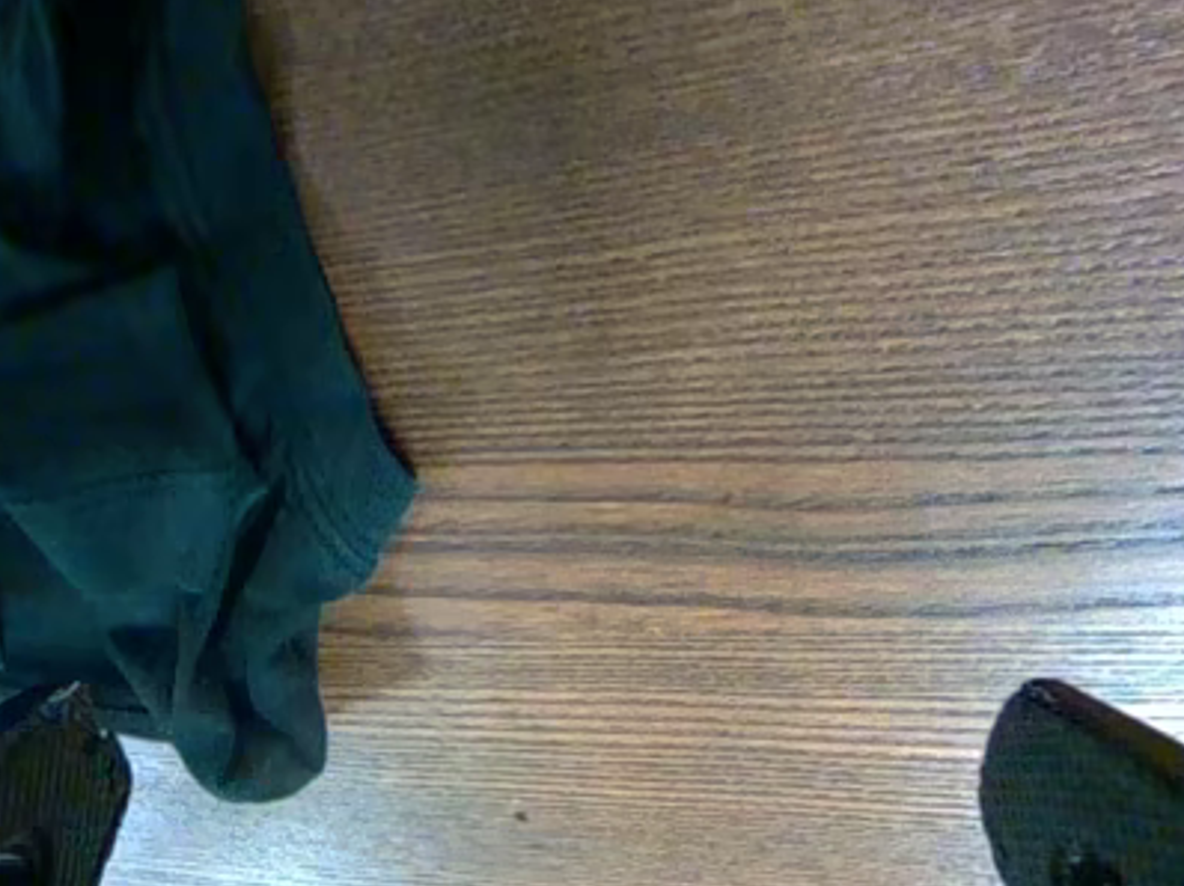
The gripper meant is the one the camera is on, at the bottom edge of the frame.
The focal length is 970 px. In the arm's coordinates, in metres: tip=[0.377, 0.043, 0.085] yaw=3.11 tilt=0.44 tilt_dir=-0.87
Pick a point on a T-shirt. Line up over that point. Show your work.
T-shirt: at (4, 462)
Spot straight below the gripper: (700, 631)
Offset right in the picture ~ -0.122 m
Offset up in the picture ~ 0.032 m
Picture right, in the arm's axes = (cos(yaw), sin(yaw)) = (cos(3.11), sin(3.11)) = (-1.000, 0.032)
Picture up, in the arm's axes = (-sin(yaw), cos(yaw)) = (-0.032, -1.000)
Move = offset right * picture right + offset up * picture up = -0.122 * (-1.000, 0.032) + 0.032 * (-0.032, -1.000) = (0.121, -0.036) m
Target = tip + move = (0.377, 0.043) + (0.121, -0.036) = (0.498, 0.007) m
Length of the move = sqrt(0.121**2 + (-0.036)**2) = 0.126 m
Lined up before moving (within 0.02 m)? 0.126 >= 0.02, so no
